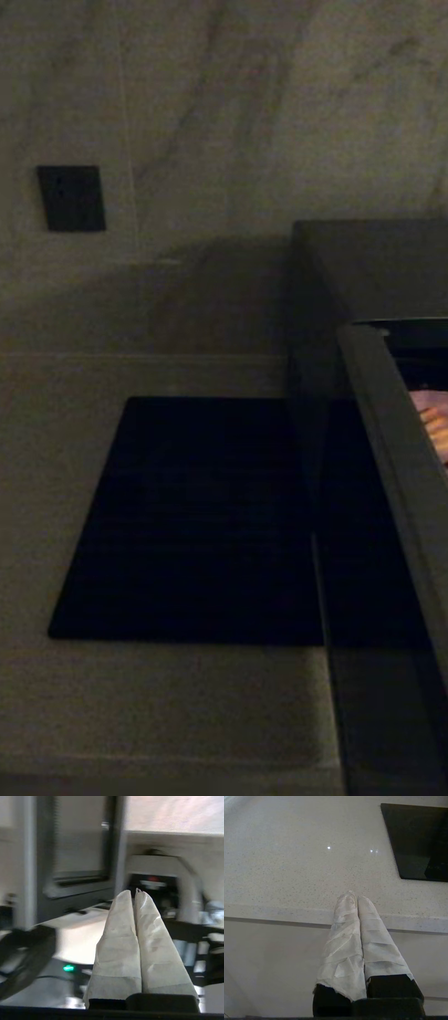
Seen from the camera, the point at (65, 934) lies at a depth of 352 millimeters.
The grey framed panel seen at (78, 858) sits 326 millimeters from the camera.
The point at (205, 878) is at a depth of 1084 millimeters.
From the lens, the point at (23, 856) is about 245 millimeters away.
For the point at (38, 843) versus the point at (212, 942), the deeper object is the point at (212, 942).
The point at (212, 942) and the grey framed panel seen at (78, 858) sit about 338 millimeters from each other.
By my estimate, the point at (87, 850) is 343 millimeters from the camera.
